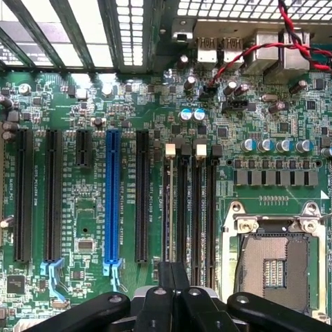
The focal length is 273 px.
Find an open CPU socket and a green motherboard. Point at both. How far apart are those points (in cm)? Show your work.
Open CPU socket: pixel (272, 259), depth ~ 19.4 cm
Green motherboard: pixel (89, 228), depth ~ 19.2 cm
Gap in the image plane ~ 13.3 cm
Depth gap = 19.4 - 19.2 = 0.2 cm
Straight-line distance = sqrt(gap in the image plane**2 + depth gap**2) = sqrt(13.3**2 + 0.2**2) = 13.3 cm
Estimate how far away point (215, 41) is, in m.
0.18
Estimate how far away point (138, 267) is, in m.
0.19
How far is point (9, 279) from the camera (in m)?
0.19
